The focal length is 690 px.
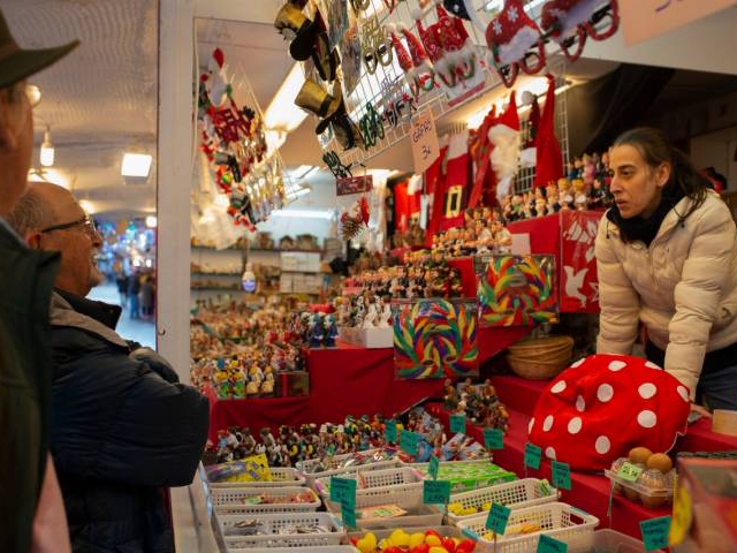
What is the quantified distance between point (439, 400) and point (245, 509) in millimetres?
1327

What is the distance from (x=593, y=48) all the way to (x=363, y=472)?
291cm

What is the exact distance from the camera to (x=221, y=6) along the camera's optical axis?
9.54 feet

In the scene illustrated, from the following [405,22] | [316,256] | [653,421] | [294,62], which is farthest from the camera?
[316,256]

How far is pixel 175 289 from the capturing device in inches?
104

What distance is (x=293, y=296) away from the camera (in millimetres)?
7559

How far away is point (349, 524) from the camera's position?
6.84 ft

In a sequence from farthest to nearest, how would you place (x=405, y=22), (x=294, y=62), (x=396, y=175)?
(x=396, y=175), (x=294, y=62), (x=405, y=22)

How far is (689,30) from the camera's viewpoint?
13.3 feet

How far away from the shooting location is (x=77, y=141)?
5.04 m

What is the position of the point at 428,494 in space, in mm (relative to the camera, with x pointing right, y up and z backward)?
(185, -667, -2092)

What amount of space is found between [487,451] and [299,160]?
185 inches

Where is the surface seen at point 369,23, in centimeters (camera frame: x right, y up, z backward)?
(0, 87, -236)

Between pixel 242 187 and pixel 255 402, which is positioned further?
pixel 242 187

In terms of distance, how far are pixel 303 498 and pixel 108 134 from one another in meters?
3.33

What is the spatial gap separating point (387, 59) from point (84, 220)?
112 centimetres

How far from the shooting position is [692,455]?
5.99ft

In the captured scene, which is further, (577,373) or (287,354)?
(287,354)

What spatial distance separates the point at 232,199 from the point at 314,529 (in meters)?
4.37

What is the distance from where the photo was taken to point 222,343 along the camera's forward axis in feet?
18.6

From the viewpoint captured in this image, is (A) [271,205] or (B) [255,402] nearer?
(B) [255,402]

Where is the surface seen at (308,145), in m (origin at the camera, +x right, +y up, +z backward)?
(-0.60, 1.29, -6.77)

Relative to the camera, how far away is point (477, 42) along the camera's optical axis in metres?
1.88
